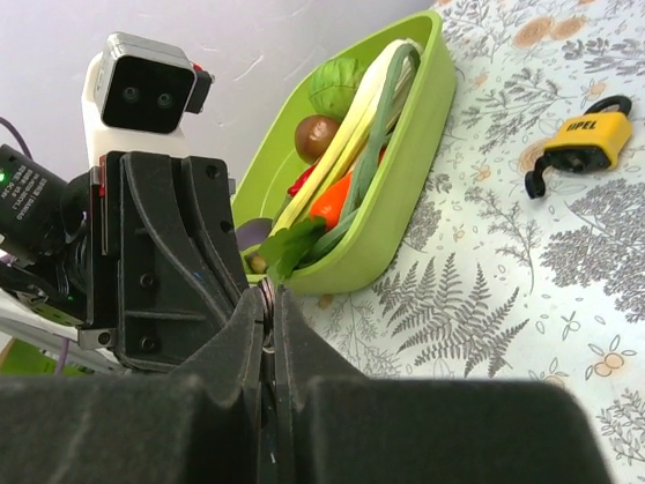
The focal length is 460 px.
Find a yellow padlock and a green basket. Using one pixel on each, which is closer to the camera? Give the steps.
Yellow padlock: pixel (590, 141), depth ~ 32.2 cm
Green basket: pixel (363, 254), depth ~ 41.4 cm
Depths: 32.2 < 41.4
Closer: yellow padlock
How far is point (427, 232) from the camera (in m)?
0.44
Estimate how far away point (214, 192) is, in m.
0.23
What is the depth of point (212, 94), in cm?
70.4
